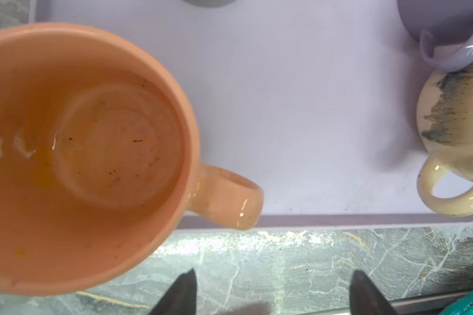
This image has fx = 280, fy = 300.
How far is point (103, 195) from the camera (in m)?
0.177
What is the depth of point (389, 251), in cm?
25.1
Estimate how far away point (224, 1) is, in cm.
19.9
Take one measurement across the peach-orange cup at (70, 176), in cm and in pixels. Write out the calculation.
Real span ≈ 8.8 cm
Edge pixels: (15, 27), (109, 279)
Apparent span = √((109 − 15)² + (279 − 27)²) = 269 px
